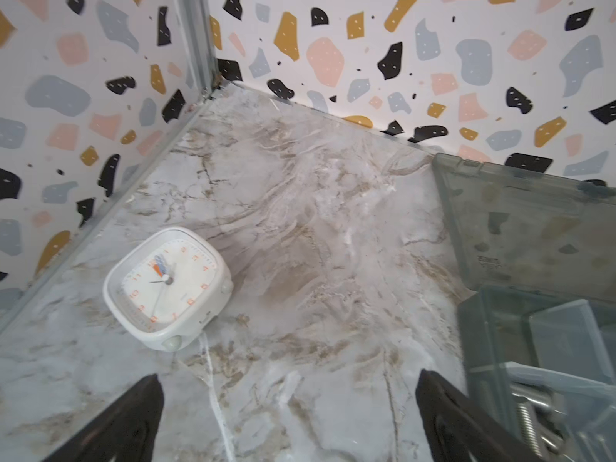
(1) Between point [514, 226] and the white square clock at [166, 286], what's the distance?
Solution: 41.3 cm
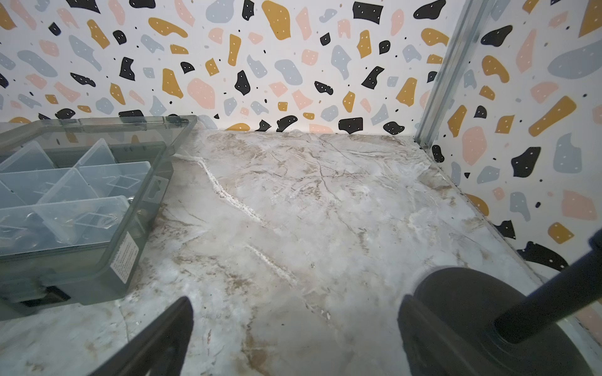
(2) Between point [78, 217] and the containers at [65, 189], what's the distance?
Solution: 4.7 cm
